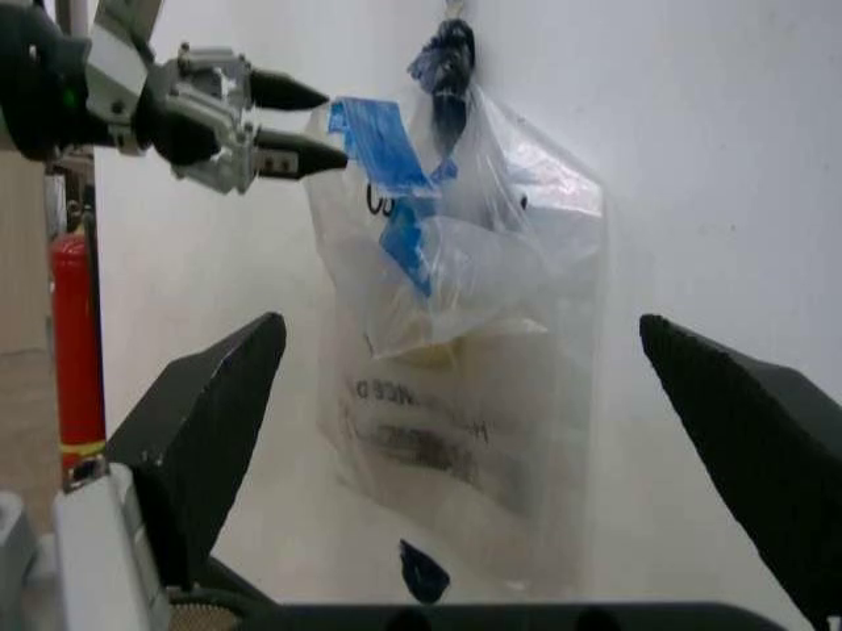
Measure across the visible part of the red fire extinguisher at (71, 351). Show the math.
Physical size ≈ 9.1 cm
Endpoints: (56, 352), (99, 350)
Size in the image = √((99 − 56)² + (352 − 350)²) = 43 px
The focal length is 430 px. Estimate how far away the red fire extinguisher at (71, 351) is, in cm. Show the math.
Distance = focal length × physical size ÷ size in the image = 430 × 9.1 ÷ 43 = 91.0 cm
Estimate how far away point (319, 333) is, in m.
0.544
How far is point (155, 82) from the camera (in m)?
0.264
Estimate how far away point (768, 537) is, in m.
0.080
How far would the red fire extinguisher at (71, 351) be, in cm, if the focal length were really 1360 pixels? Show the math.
Distance = focal length × physical size ÷ size in the image = 1360 × 9.1 ÷ 43 = 287.8 cm
